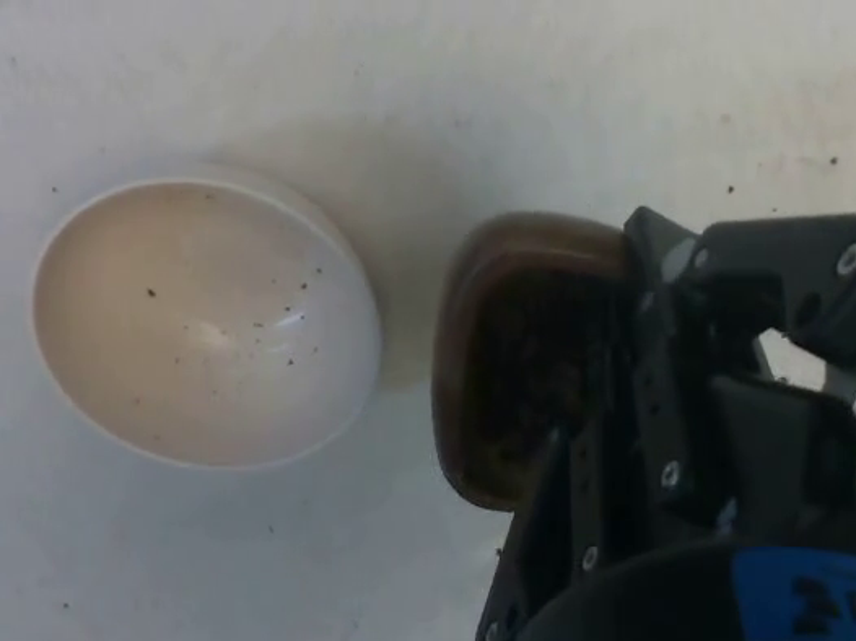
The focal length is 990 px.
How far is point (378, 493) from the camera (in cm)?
46.2
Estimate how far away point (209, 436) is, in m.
0.385
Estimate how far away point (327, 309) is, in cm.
39.5
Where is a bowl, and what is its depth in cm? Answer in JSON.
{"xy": [207, 321], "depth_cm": 39.8}
